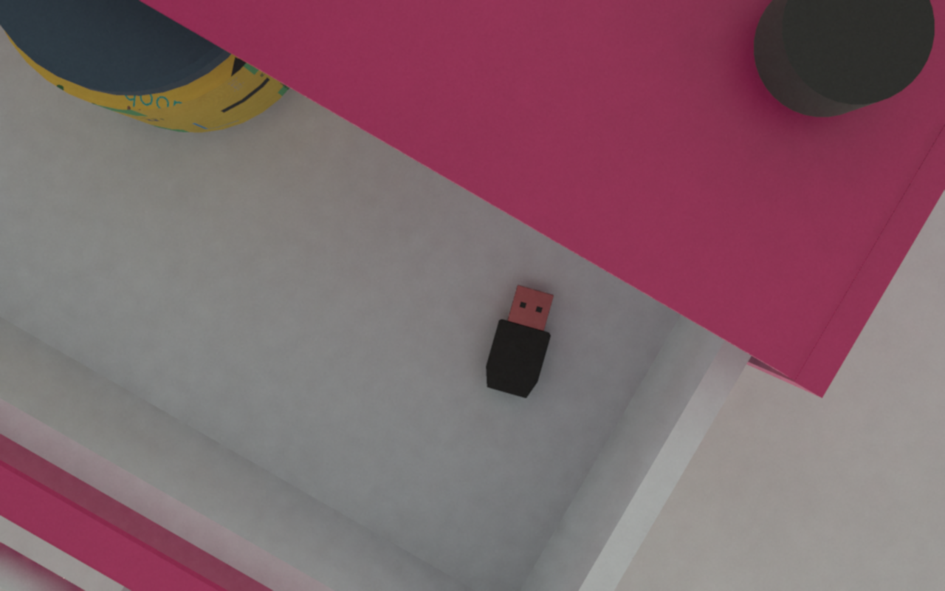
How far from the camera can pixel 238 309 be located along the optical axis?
544 millimetres

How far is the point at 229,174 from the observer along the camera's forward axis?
21.36 inches

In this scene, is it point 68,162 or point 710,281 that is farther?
point 68,162

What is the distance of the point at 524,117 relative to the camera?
405 mm

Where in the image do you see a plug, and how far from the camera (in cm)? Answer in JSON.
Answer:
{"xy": [520, 343], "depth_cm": 53.6}

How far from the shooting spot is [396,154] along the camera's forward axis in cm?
54.2

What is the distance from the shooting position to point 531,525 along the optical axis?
54.6 centimetres

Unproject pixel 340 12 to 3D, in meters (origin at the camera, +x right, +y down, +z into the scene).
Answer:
(-0.031, -0.067, 0.404)

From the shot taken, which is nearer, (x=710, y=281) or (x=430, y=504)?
(x=710, y=281)

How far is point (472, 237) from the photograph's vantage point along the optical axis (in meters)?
0.54

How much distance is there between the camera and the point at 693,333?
1.631 feet

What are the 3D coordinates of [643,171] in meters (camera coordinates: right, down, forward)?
(0.041, -0.030, 0.405)

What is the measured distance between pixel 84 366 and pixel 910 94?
276 mm

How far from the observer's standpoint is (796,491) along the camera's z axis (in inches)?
38.61

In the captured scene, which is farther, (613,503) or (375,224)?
(375,224)

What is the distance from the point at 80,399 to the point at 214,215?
0.265 feet

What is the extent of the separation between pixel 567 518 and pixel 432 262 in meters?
0.09

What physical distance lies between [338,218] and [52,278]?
94 millimetres
